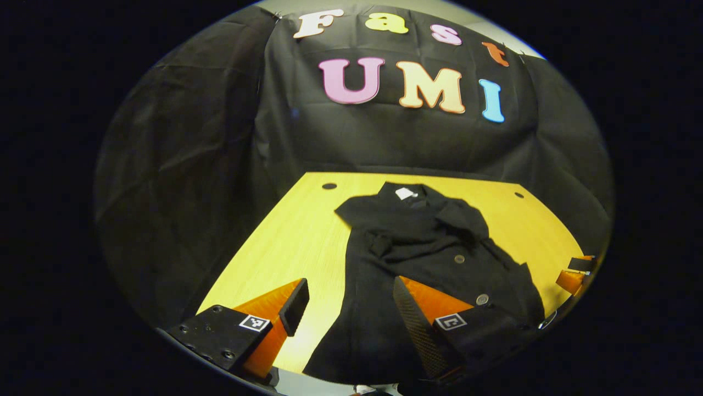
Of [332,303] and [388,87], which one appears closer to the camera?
[332,303]

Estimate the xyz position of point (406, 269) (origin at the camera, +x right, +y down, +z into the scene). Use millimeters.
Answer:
(92, 131, 259)

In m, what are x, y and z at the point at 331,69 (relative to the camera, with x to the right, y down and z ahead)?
(-0.097, -0.720, 0.614)

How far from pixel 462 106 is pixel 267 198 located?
113.5 cm

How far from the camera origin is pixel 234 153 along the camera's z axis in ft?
1.86

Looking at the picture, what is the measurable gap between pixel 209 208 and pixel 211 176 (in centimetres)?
11.9

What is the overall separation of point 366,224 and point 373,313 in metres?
0.21

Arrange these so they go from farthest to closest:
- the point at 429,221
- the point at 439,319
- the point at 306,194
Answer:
the point at 306,194, the point at 429,221, the point at 439,319

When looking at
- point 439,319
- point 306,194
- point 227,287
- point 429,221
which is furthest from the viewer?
point 306,194

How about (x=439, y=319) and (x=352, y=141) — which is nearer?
(x=439, y=319)

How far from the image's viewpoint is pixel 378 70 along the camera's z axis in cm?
58.4

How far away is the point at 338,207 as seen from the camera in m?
0.45

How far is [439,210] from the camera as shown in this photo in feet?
1.31

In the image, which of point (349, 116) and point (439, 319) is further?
point (349, 116)

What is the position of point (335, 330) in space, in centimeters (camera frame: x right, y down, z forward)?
(-2.2, 20.1, 17.3)

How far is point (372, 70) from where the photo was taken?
58.9 cm

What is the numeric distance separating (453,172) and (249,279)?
970 mm

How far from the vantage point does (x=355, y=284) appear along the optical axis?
0.24 meters

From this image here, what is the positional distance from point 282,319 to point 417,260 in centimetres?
26.1

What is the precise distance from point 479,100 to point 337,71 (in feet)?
2.38

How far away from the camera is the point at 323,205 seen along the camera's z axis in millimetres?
475

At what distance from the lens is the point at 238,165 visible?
0.60 meters

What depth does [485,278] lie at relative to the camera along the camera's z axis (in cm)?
20.7
